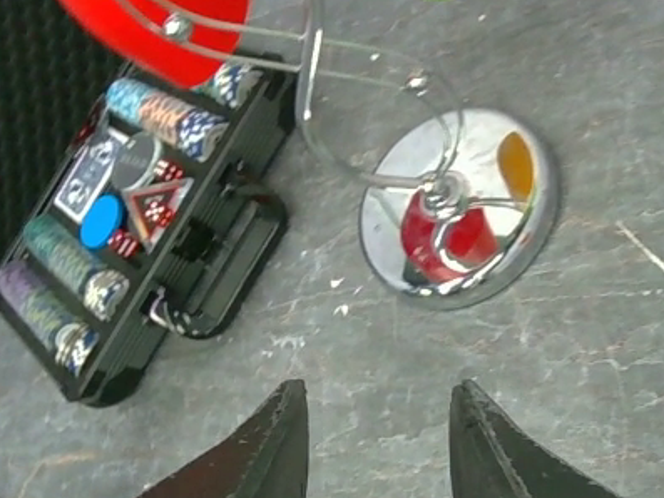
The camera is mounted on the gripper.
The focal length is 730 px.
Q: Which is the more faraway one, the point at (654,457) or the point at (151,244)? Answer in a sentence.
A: The point at (151,244) is the farther one.
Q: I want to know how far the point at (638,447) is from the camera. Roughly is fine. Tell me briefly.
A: About 37 cm.
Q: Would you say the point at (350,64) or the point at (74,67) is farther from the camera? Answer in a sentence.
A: The point at (74,67) is further away.
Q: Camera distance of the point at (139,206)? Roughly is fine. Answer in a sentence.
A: I'd estimate 64 cm.
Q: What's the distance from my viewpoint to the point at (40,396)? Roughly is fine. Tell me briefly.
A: Approximately 71 cm.
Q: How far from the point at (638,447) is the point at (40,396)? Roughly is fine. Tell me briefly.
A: About 56 cm apart.
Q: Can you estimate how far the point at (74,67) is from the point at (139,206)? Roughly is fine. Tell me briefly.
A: Somewhere around 21 cm.
